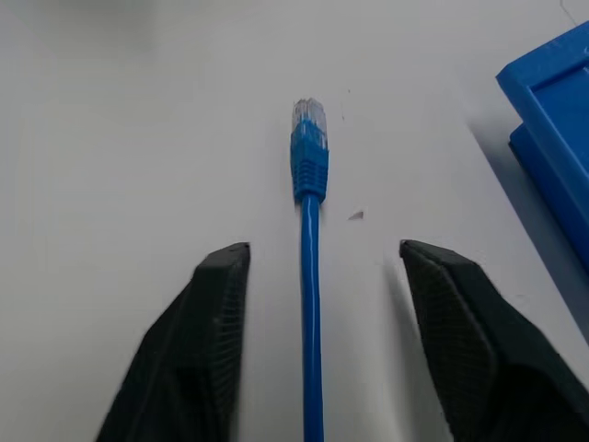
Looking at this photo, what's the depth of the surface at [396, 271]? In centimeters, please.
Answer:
11.4 centimeters.
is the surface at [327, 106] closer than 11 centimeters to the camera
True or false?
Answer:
False.
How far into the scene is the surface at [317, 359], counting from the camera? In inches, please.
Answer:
3.6 inches.
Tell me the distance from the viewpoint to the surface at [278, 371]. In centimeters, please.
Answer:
9.0 centimeters.
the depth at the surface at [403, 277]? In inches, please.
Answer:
4.5 inches.
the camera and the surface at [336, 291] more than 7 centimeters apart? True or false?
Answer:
True.
